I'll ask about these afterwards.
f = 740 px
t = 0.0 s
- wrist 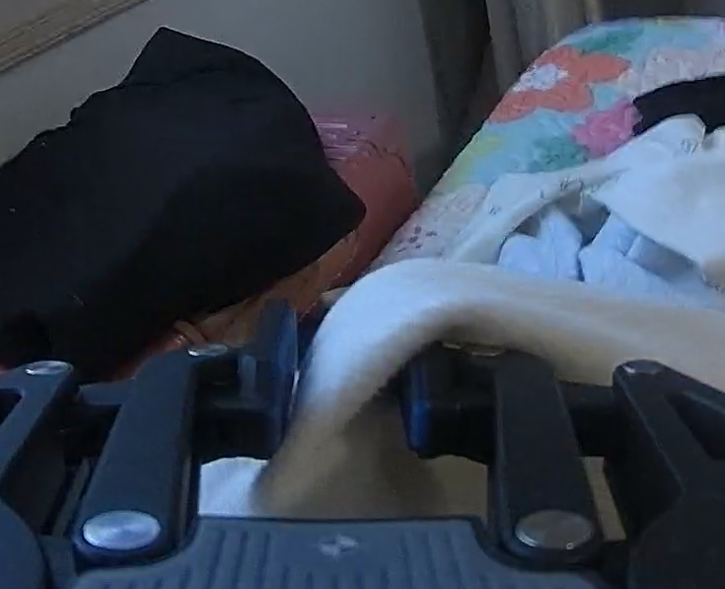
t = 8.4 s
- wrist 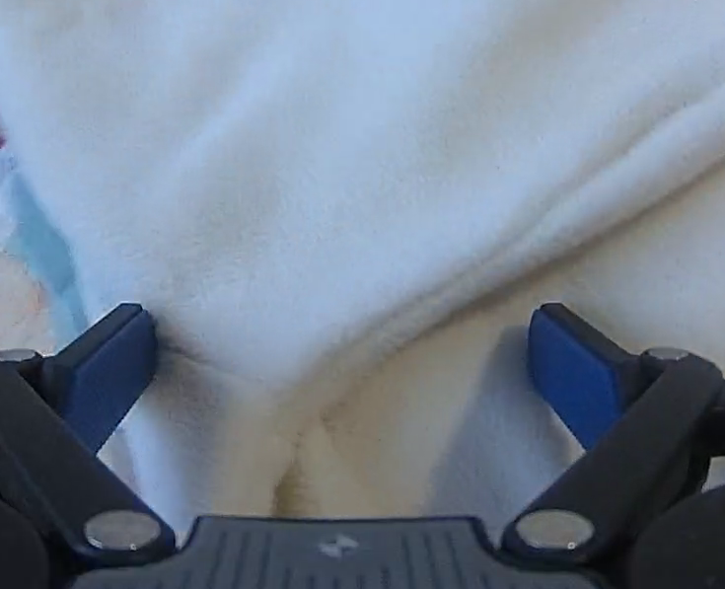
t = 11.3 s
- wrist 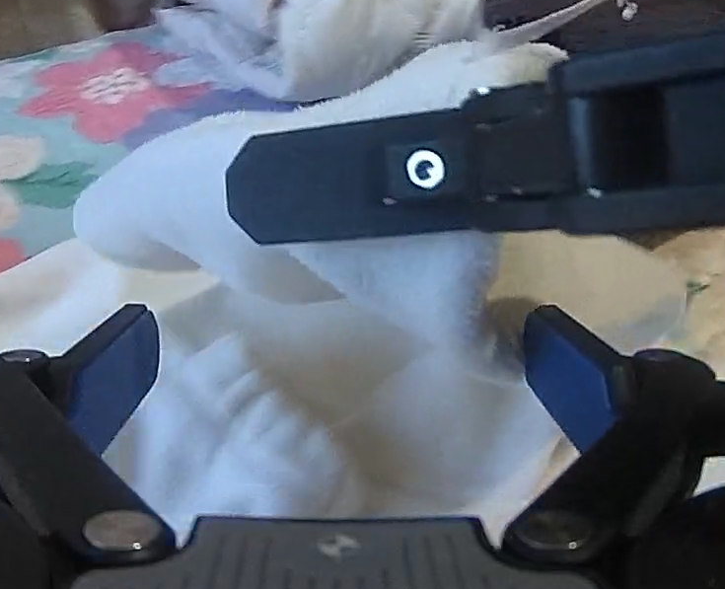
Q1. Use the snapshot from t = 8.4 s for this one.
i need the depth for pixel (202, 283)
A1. around 15.6 centimeters

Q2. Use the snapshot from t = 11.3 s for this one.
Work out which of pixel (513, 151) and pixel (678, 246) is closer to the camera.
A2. pixel (513, 151)

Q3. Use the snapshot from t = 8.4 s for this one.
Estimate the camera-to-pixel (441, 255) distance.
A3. around 15.6 centimeters

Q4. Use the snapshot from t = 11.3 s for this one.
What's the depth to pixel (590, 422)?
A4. around 10.4 centimeters

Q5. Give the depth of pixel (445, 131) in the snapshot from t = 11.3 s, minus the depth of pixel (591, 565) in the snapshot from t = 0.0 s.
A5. 2.3 centimeters

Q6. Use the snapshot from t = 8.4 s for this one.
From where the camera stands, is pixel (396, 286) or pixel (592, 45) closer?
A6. pixel (396, 286)

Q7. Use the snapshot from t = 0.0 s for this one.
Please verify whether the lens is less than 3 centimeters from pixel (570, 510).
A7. no

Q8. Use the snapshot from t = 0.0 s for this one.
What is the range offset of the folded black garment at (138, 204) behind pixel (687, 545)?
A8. around 38.0 centimeters

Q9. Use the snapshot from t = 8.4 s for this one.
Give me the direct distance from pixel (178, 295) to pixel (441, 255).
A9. around 5.6 centimeters

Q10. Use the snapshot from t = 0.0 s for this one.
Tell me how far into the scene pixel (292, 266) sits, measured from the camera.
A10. around 48.6 centimeters

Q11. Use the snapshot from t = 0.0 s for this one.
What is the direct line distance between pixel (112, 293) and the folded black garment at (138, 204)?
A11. around 7.0 centimeters

